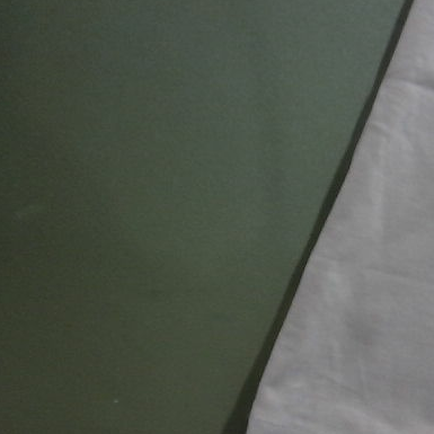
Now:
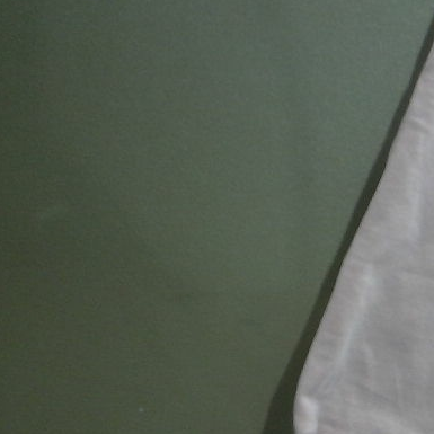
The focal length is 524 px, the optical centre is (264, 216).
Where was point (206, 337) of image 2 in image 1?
[178, 331]
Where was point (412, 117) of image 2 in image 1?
[374, 122]
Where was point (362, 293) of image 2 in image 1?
[328, 289]
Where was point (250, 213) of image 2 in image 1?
[221, 212]
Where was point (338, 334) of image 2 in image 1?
[305, 328]
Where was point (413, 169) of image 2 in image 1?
[376, 170]
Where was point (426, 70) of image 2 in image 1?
[388, 76]
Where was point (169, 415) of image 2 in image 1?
[142, 407]
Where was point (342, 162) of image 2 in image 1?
[308, 164]
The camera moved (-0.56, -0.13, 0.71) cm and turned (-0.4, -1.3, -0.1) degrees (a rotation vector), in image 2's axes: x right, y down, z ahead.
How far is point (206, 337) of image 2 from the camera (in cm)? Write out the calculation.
Same point in image 1: (178, 331)
Lens distortion: small
With the camera's turn undone = (178, 331) rotated by (0.4, 1.3, 0.1) degrees = (190, 327)
Disparity in x = 190 - 206 = -16 px
Pixels from centre = 190 - 264 = -74 px
Depth = (focal length × move right - pixels from centre × move ahead) / disparity = (524 × (-0.56) - (-74) × 0.71) / (-16) = (-293.44 - (-52.54)) / (-16) = -240.9 / (-16) = 15.1 cm
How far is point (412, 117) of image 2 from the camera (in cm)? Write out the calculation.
Same point in image 1: (374, 122)
Lens distortion: small
With the camera's turn undone = (374, 122) rotated by (0.4, 1.3, 0.1) degrees = (387, 118)
Disparity in x = 387 - 412 = -25 px
Pixels from centre = 387 - 264 = 123 px
Depth = (focal length × move right - pixels from centre × move ahead) / disparity = (524 × (-0.56) - 123 × 0.71) / (-25) = (-293.44 - 87.33) / (-25) = -380.77 / (-25) = 15.2 cm
